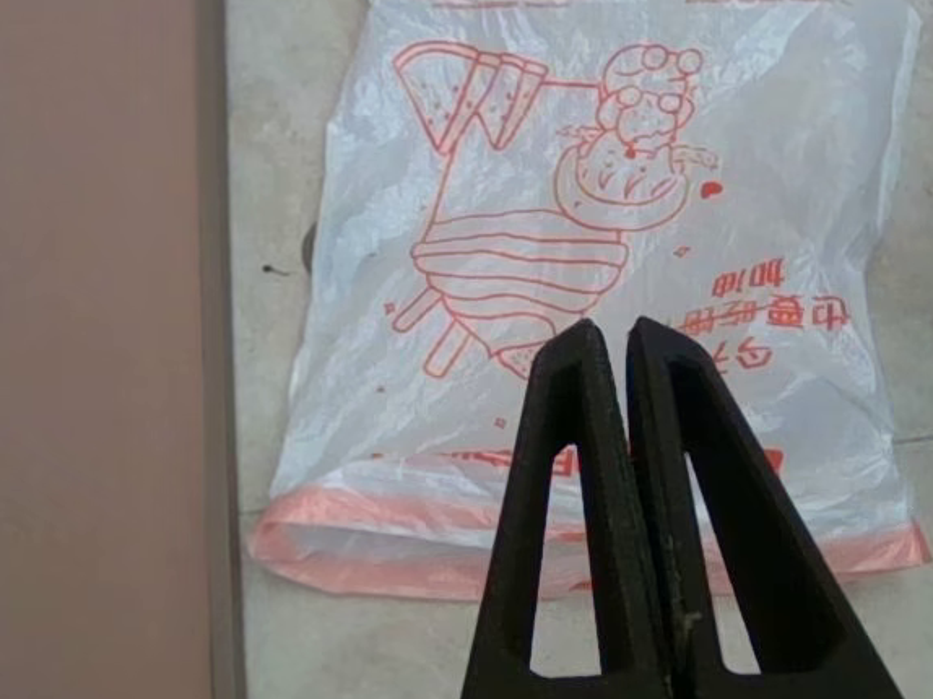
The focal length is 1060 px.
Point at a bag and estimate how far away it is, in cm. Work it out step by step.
Pixel: (613, 130)
Edges: (313, 267), (867, 302)
Size in the image = √((867 − 313)² + (302 − 267)²) = 555 px
Physical size ≈ 35.7 cm
Distance from the camera = focal length × physical size / size in the image = 1060 × 35.7 / 555 = 68.2 cm
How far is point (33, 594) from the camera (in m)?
0.406
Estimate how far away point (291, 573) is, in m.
0.614
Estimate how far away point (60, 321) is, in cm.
45.5
